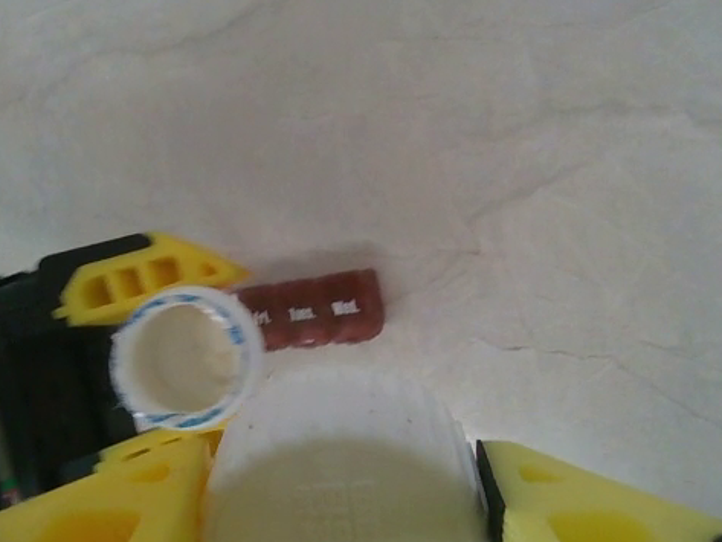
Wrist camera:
Range to the cap at (344,500)? I need it in centimeters. Roughly is fine. Reply in plain English.
8 centimetres, roughly.
What's the as-the-crow-flies distance from pixel (608,432) to the cap at (344,500)? I need it in centimeters. Roughly is fine. Reply in plain English.
Roughly 27 centimetres in a straight line.
What is the true 3D distance from pixel (84,100) to pixel (183,425)? I need it in centimeters. Roughly is fine. Reply in plain English.
I get 35 centimetres.
Report the depth value at pixel (84,100). I need it in centimeters. Roughly is fine. Reply in plain English.
About 43 centimetres from the camera.
